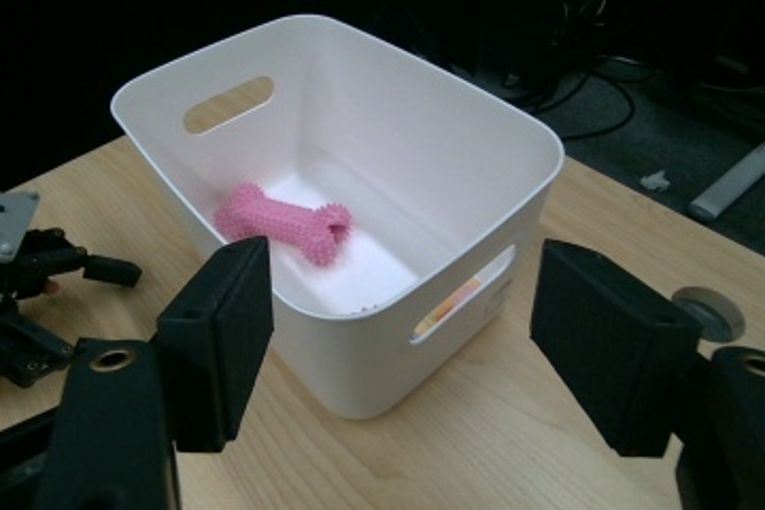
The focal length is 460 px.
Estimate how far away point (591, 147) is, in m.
1.466
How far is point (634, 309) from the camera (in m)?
0.073
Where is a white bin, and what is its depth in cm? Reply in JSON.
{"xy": [370, 132], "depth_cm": 39.6}
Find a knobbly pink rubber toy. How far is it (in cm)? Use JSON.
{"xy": [251, 215], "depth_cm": 39.2}
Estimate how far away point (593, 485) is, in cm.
27.5
